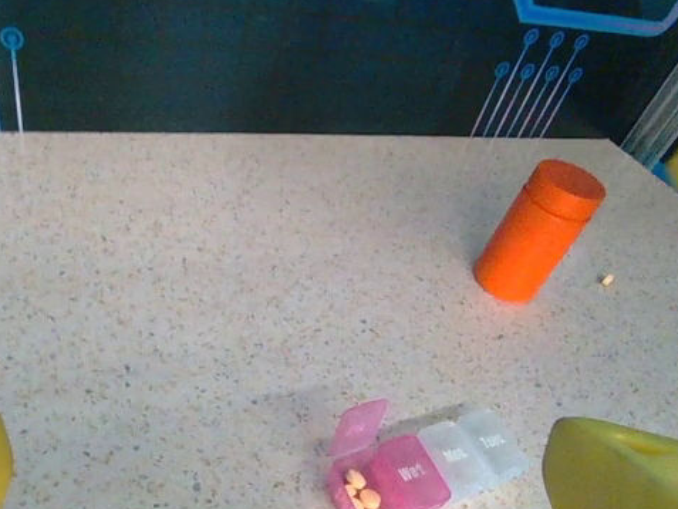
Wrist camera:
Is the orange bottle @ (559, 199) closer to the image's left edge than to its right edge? no
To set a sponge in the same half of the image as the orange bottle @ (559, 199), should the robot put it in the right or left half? right
